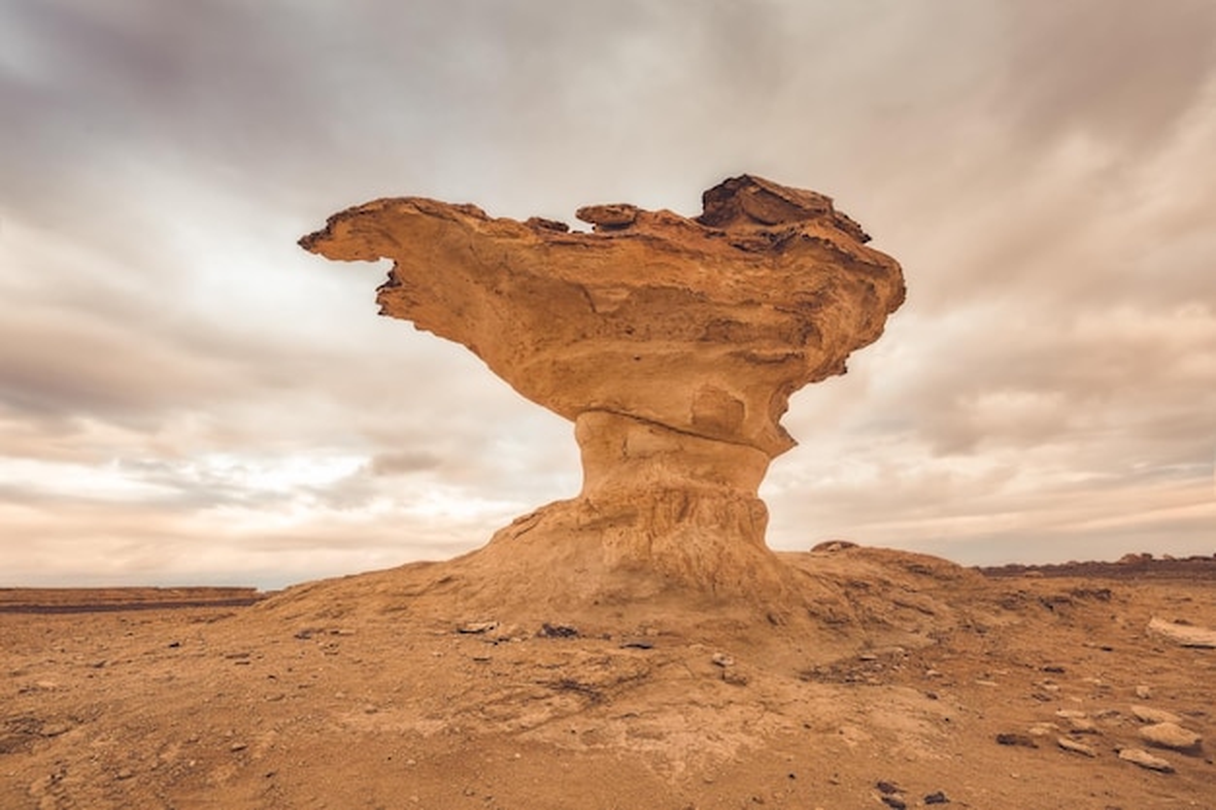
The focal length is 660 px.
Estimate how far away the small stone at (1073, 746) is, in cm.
606.6
